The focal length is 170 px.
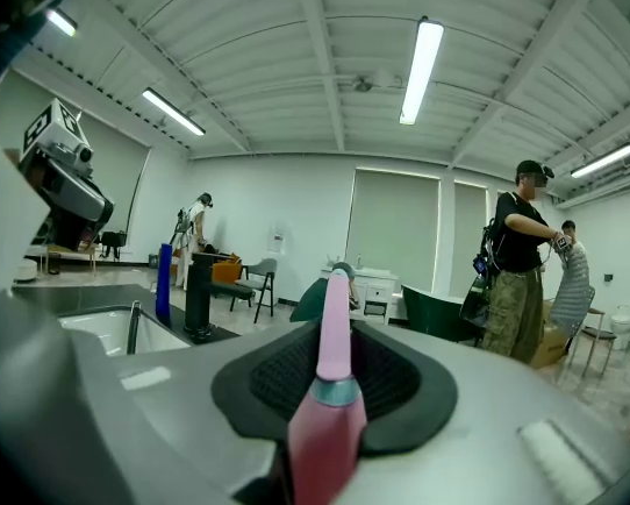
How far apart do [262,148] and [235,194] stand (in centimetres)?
110.0

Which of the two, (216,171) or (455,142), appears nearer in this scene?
(455,142)

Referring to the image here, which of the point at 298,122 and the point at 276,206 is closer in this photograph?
the point at 298,122

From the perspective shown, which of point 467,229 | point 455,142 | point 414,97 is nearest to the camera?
point 414,97

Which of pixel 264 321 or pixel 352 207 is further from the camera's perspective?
pixel 352 207

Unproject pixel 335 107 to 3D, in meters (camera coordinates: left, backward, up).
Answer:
(-0.216, -1.751, 1.797)

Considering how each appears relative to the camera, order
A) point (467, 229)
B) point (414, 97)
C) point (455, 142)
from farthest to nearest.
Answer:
point (467, 229), point (455, 142), point (414, 97)

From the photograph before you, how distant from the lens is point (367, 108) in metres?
1.831

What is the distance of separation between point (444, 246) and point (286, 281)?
110.24 inches

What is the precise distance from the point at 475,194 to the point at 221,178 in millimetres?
5299

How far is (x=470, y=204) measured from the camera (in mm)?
2423

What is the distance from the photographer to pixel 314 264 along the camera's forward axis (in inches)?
118.99

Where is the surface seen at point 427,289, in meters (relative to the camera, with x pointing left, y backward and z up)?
(-1.925, -2.679, -0.678)

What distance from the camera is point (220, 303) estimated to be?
2.555 m

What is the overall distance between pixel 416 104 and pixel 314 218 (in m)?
2.269

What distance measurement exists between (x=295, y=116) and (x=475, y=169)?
3.196m

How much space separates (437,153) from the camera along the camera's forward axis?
7.396ft

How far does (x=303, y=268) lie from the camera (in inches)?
120.45

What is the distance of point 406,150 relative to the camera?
7.881ft

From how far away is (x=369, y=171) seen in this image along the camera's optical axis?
2878mm

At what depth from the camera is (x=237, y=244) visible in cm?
338.2

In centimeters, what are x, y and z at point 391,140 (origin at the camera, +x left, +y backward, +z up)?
(-123.6, -237.7, 185.0)

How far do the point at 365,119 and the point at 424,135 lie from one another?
3.234 ft
